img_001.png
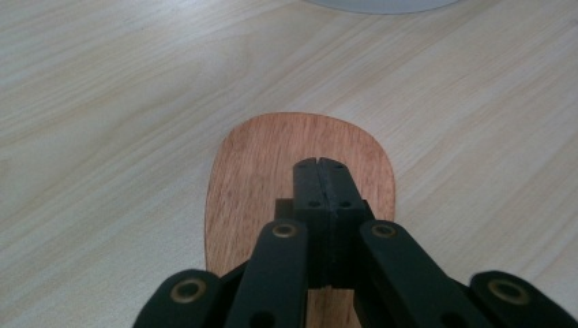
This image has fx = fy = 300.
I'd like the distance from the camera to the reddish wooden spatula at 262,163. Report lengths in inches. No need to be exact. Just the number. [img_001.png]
4
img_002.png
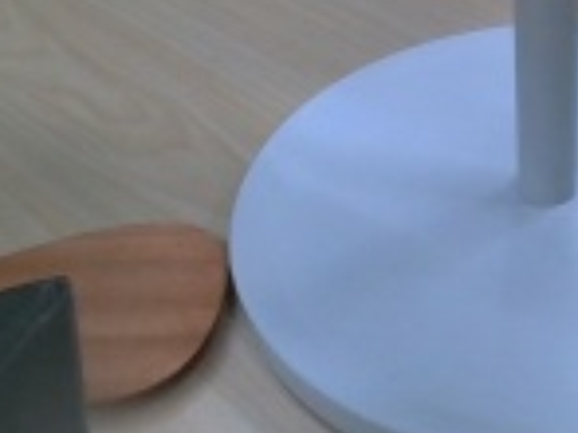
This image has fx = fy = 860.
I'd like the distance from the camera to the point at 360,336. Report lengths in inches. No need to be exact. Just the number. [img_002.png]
9
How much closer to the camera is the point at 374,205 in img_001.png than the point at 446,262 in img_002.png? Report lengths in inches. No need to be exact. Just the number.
6
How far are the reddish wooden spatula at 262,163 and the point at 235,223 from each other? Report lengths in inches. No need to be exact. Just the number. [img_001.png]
1
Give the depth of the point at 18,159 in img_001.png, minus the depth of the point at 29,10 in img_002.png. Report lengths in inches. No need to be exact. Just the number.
-14
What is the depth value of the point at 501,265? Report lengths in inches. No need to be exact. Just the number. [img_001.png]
5
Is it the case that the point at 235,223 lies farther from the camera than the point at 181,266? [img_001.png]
no
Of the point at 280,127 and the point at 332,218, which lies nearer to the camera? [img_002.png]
point at 332,218
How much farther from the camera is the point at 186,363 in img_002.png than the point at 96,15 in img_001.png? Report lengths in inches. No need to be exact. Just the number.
4
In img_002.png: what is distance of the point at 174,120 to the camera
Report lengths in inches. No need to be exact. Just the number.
14
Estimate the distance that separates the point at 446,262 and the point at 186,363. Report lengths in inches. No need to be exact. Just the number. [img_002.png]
3
